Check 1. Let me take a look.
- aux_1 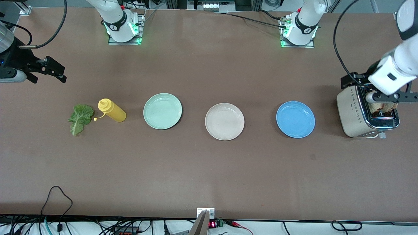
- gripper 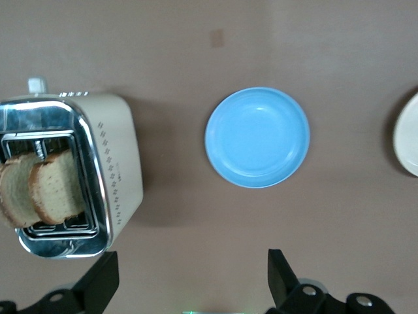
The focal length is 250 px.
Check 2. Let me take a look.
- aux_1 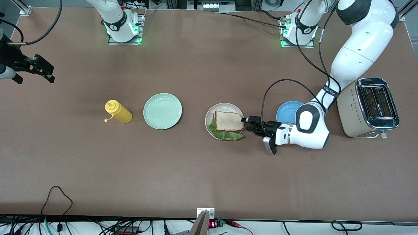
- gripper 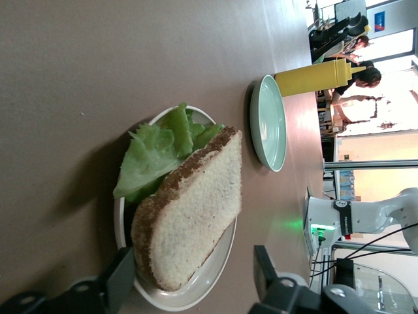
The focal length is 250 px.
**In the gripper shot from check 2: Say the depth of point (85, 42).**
189 millimeters

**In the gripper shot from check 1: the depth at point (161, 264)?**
607 millimeters

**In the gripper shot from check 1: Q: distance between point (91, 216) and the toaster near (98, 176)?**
68 millimeters

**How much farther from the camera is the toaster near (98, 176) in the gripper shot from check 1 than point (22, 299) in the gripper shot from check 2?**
260 millimeters

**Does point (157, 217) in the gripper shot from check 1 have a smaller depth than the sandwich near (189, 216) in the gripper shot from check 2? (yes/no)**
no

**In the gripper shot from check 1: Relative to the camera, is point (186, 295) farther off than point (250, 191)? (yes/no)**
yes

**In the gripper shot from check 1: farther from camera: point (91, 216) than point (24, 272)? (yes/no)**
no

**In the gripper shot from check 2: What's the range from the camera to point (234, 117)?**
423 millimeters

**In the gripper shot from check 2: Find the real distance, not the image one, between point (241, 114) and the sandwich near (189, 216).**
278 millimeters

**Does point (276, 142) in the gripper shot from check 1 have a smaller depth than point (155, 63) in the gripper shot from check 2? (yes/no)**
no

